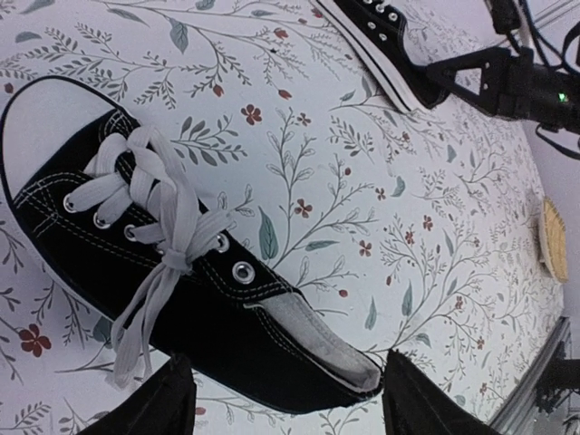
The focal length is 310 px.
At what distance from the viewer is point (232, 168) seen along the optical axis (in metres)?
0.203

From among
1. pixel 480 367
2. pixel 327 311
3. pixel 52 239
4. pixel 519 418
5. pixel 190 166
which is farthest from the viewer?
pixel 519 418

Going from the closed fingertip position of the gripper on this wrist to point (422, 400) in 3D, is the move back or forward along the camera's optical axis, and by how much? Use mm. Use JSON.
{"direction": "back", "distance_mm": 30}

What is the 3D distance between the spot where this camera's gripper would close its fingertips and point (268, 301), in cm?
4.2

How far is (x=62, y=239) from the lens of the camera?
11.7cm

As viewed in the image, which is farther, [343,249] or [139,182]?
[343,249]

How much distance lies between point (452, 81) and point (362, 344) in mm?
250

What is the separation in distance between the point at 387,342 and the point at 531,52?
27.6 cm

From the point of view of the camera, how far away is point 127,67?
18.2 centimetres

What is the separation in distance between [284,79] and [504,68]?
20.0 centimetres

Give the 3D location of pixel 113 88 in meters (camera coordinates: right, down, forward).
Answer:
(-0.117, -0.084, 0.175)

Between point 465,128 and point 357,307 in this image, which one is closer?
point 357,307

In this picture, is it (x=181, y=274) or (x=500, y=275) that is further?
(x=500, y=275)

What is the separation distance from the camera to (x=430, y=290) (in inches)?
10.58

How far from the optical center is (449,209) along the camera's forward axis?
1.031ft

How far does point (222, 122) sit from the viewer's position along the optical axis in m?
0.208

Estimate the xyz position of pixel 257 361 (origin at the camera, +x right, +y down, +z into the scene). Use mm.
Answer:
(-14, 72, 139)

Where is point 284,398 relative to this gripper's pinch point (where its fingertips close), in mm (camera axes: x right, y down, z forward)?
(-2, 45, 50)

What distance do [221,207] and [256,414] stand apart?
0.446 ft

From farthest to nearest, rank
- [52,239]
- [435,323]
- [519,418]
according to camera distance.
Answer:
[519,418] > [435,323] > [52,239]

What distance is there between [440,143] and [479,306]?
0.203 meters

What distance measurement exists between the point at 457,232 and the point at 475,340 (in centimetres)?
12.9

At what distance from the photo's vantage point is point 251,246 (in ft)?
0.643

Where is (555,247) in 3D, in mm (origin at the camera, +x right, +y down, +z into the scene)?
(567, 73, 483)

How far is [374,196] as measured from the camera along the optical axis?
0.260 m

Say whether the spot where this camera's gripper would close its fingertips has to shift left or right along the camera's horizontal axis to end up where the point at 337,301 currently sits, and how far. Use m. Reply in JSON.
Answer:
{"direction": "right", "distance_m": 0.036}

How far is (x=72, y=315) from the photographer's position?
0.135 meters
